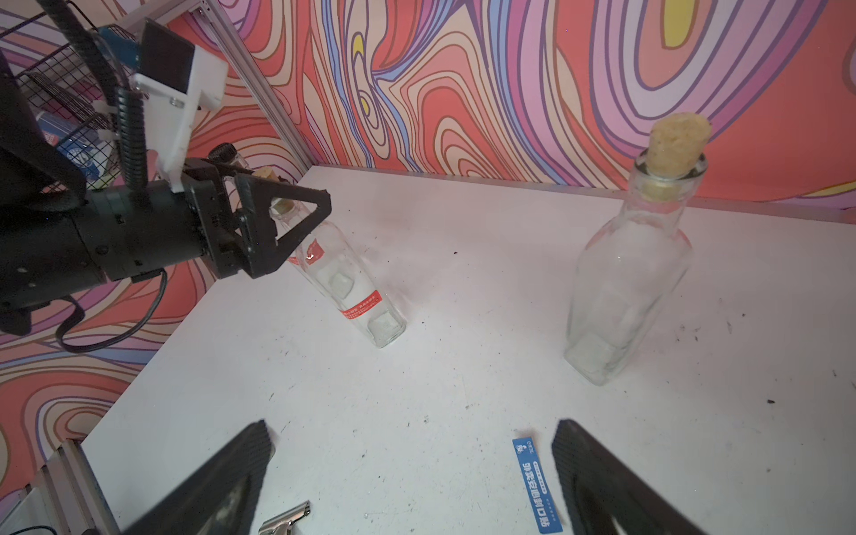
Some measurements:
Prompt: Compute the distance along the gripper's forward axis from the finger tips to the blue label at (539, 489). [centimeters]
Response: 11.6

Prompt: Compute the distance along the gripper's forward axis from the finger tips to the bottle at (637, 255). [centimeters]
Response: 11.2

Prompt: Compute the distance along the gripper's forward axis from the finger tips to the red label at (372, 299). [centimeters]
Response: 25.7

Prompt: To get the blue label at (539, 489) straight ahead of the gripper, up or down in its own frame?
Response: down

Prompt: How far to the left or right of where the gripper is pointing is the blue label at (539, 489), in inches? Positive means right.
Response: 5.0

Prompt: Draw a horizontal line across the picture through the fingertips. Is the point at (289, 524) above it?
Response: no

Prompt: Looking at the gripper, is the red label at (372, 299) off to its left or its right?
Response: left

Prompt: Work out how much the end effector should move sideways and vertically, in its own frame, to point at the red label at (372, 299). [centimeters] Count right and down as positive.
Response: [-5.3, 11.5]

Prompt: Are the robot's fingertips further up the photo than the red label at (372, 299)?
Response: no

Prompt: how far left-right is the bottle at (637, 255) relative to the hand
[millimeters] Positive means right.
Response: 141

